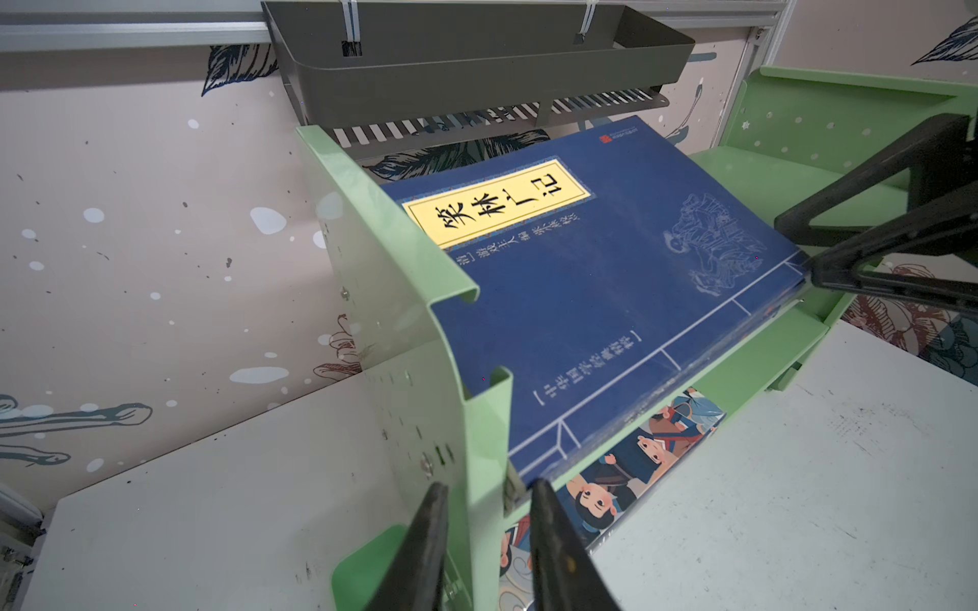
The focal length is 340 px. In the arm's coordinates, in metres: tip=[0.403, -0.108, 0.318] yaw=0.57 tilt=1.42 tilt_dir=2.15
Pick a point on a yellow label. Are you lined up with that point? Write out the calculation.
Yellow label: pixel (473, 211)
Going straight down, the gripper lands at: (484, 496)
Offset right in the picture ≈ -0.003 m
Offset up in the picture ≈ 0.104 m
Picture right, in the arm's axes = (cos(yaw), sin(yaw)) = (cos(0.57), sin(0.57)) = (0.842, 0.540)
Picture up, in the arm's axes = (-sin(yaw), cos(yaw)) = (-0.540, 0.842)
Move = offset right × picture right + offset up × picture up = -0.003 × (0.842, 0.540) + 0.104 × (-0.540, 0.842) = (-0.059, 0.086) m
New position = tip + move = (0.403, -0.108) + (-0.059, 0.086) = (0.344, -0.022) m
Length of the move = √((-0.059)² + 0.086²) = 0.104 m
Lined up (within 0.02 m)? 0.104 ≥ 0.02, so no
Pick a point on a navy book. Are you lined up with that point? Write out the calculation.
Navy book: pixel (626, 270)
Going straight down, the gripper lands at: (484, 496)
Offset right in the picture ≈ 0.063 m
Offset up in the picture ≈ 0.080 m
Picture right, in the arm's axes = (cos(yaw), sin(yaw)) = (cos(0.57), sin(0.57)) = (0.842, 0.540)
Picture up, in the arm's axes = (-sin(yaw), cos(yaw)) = (-0.540, 0.842)
Move = offset right × picture right + offset up × picture up = 0.063 × (0.842, 0.540) + 0.080 × (-0.540, 0.842) = (0.010, 0.101) m
New position = tip + move = (0.403, -0.108) + (0.010, 0.101) = (0.413, -0.007) m
Length of the move = √(0.010² + 0.101²) = 0.101 m
Lined up (within 0.02 m)? 0.101 ≥ 0.02, so no
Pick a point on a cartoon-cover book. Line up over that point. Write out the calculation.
Cartoon-cover book: pixel (599, 495)
Going straight down, the gripper lands at: (484, 496)
Offset right in the picture ≈ 0.077 m
Offset up in the picture ≈ 0.074 m
Picture right, in the arm's axes = (cos(yaw), sin(yaw)) = (cos(0.57), sin(0.57)) = (0.842, 0.540)
Picture up, in the arm's axes = (-sin(yaw), cos(yaw)) = (-0.540, 0.842)
Move = offset right × picture right + offset up × picture up = 0.077 × (0.842, 0.540) + 0.074 × (-0.540, 0.842) = (0.025, 0.104) m
New position = tip + move = (0.403, -0.108) + (0.025, 0.104) = (0.428, -0.004) m
Length of the move = √(0.025² + 0.104²) = 0.107 m
Lined up before the move (within 0.02 m)? 0.107 ≥ 0.02, so no
